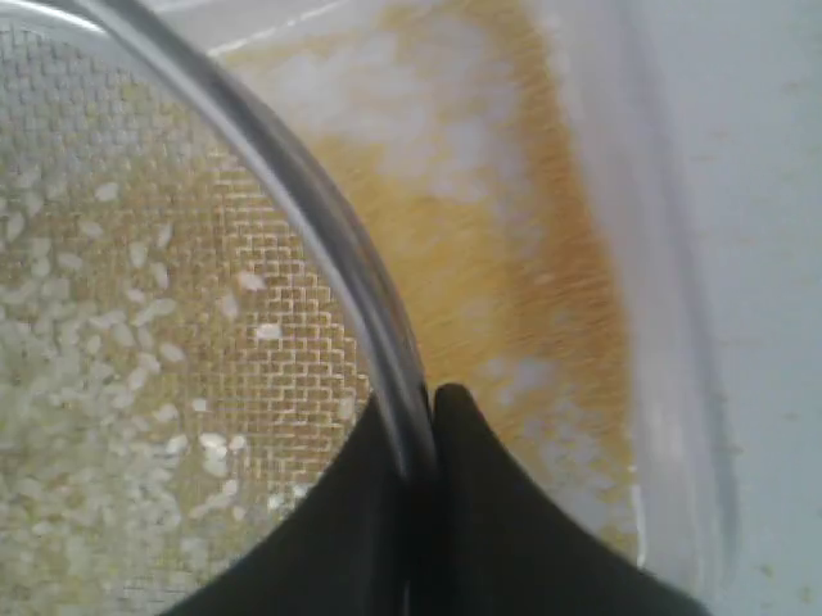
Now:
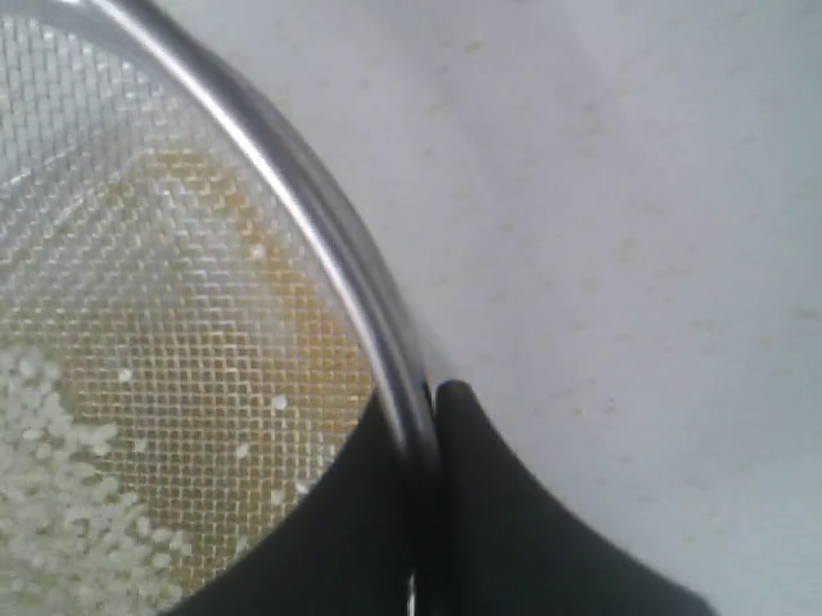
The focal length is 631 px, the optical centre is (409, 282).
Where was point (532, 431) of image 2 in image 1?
[735, 452]
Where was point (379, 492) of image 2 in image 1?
on the gripper
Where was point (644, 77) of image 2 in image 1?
out of view
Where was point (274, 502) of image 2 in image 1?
hidden
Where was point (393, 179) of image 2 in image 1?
[686, 121]
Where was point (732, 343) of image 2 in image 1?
out of view
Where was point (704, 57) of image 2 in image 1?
out of view
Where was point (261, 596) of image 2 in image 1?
on the gripper
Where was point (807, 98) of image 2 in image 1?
out of view
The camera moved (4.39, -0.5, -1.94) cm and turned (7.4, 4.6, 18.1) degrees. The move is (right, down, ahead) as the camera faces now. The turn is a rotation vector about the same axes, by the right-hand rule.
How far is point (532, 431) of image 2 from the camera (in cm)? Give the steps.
Match in image 1: (735, 452)
Lens distortion: small
Without the rotation = (735, 452) rotated by (-7.4, -4.6, -18.1) degrees = (732, 429)
Shift in x = 732 - 532 = 200 px
Pixels from centre = 732 - 409 = 323 px
Depth = (focal length * move right - pixels from centre * move ahead) / shift = (631 * 4.39 - 323 * (-1.94)) / 200 = (2770.09 - (-626.62)) / 200 = 3396.71 / 200 = 17.0 cm
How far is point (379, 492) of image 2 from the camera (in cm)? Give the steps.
Match in image 1: it moves with the camera, so can't triangulate
Depth: about 8.4 cm
